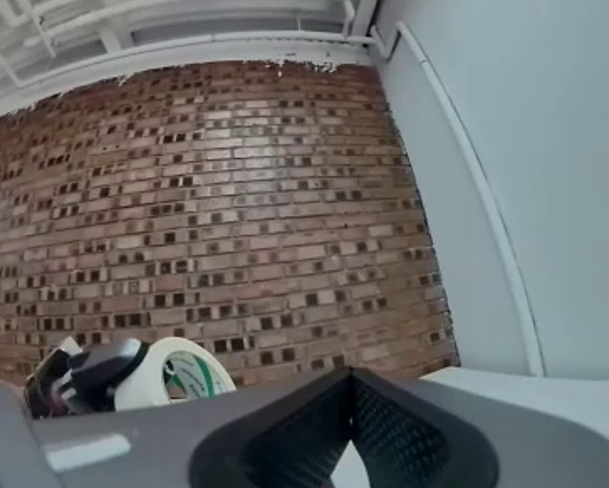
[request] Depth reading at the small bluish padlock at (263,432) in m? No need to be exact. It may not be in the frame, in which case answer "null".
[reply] null
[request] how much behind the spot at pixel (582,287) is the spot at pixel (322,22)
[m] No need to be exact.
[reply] 1.09 m
